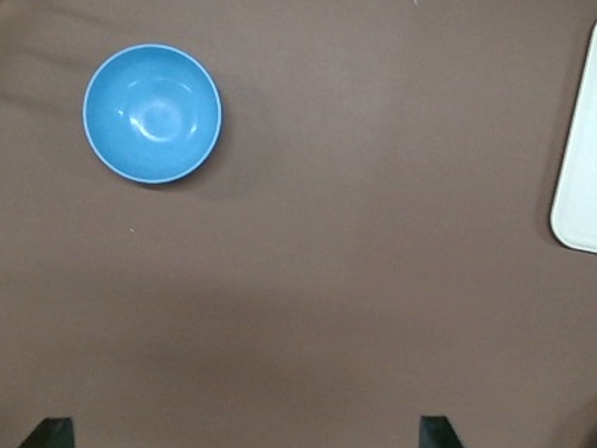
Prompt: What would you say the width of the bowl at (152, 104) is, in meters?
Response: 0.134 meters

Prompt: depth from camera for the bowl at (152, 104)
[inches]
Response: 23.6 inches

